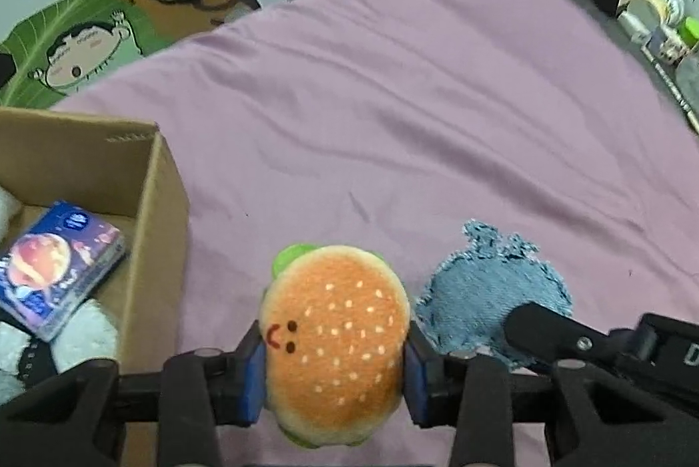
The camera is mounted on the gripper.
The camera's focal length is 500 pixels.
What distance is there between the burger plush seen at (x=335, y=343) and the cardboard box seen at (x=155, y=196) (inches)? 4.4 in.
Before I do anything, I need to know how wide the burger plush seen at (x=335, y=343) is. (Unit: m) 0.036 m.
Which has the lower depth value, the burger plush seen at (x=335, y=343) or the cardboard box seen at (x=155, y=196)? The burger plush.
